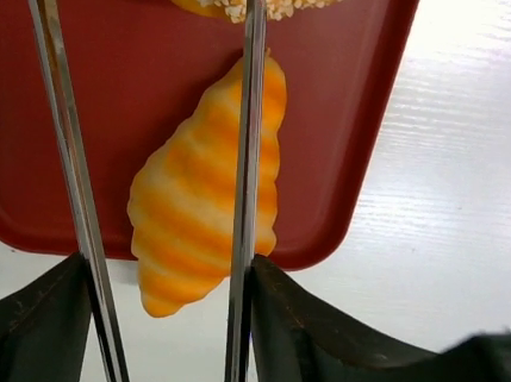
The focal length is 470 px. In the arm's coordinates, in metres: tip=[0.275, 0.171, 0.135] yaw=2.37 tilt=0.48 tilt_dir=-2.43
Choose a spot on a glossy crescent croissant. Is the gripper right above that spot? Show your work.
Glossy crescent croissant: pixel (181, 192)
Spot straight below the gripper: (168, 172)
Offset right in the picture ≈ 0.006 m
Offset up in the picture ≈ -0.009 m
Picture right, in the arm's axes = (cos(yaw), sin(yaw)) = (cos(2.37), sin(2.37)) = (-0.717, 0.697)
Picture up, in the arm's axes = (-sin(yaw), cos(yaw)) = (-0.697, -0.717)
Move = offset right × picture right + offset up × picture up = 0.006 × (-0.717, 0.697) + (-0.009) × (-0.697, -0.717) = (0.002, 0.011) m
New position = tip + move = (0.275, 0.171) + (0.002, 0.011) = (0.277, 0.182) m
Distance to move = √(0.002² + 0.011²) = 0.011 m
Lined up (within 0.02 m)? 0.011 < 0.02, so yes
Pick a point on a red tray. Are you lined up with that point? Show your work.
Red tray: pixel (144, 56)
Spot straight below the gripper: (168, 172)
Offset right in the picture ≈ -0.011 m
Offset up in the picture ≈ 0.052 m
Picture right, in the arm's axes = (cos(yaw), sin(yaw)) = (cos(2.37), sin(2.37)) = (-0.717, 0.697)
Picture up, in the arm's axes = (-sin(yaw), cos(yaw)) = (-0.697, -0.717)
Move = offset right × picture right + offset up × picture up = -0.011 × (-0.717, 0.697) + 0.052 × (-0.697, -0.717) = (-0.028, -0.045) m
New position = tip + move = (0.275, 0.171) + (-0.028, -0.045) = (0.247, 0.126) m
Distance to move = √((-0.028)² + (-0.045)²) = 0.053 m
Lined up (within 0.02 m)? 0.053 ≥ 0.02, so no
